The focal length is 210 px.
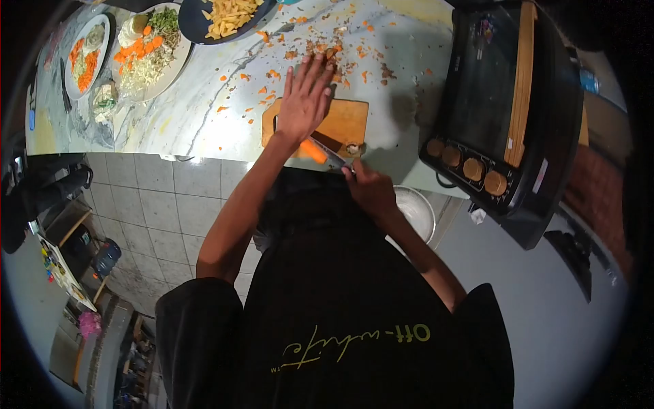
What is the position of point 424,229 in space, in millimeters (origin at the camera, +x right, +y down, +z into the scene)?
(693, 172, 1262)

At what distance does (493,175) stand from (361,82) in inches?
13.20

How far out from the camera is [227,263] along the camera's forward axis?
0.808 feet

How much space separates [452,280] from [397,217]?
0.563 feet

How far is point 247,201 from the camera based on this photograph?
0.286 metres

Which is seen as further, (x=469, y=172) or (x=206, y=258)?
(x=469, y=172)

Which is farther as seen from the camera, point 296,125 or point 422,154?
point 422,154

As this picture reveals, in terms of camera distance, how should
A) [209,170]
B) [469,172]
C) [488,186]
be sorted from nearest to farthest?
[488,186] < [469,172] < [209,170]

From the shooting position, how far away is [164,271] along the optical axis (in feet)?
5.821

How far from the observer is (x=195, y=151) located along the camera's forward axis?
42.5 centimetres

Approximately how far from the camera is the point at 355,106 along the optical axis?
0.428m

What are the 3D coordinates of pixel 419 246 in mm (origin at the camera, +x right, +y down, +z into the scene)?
(189, 82, 364)

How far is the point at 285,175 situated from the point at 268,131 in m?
0.195

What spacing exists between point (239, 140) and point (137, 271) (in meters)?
2.604

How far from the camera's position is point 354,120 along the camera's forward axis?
0.440 metres

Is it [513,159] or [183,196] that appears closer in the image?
[513,159]

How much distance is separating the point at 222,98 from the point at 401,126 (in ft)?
1.412

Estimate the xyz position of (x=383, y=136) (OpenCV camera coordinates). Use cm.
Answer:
(15.5, -16.7, 48.1)

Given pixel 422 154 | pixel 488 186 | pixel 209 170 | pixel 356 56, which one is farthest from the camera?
pixel 209 170

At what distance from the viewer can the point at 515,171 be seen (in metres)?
0.235

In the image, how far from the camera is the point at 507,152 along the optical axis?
0.784 ft

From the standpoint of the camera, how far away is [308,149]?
1.430 feet

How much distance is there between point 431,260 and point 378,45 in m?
0.477
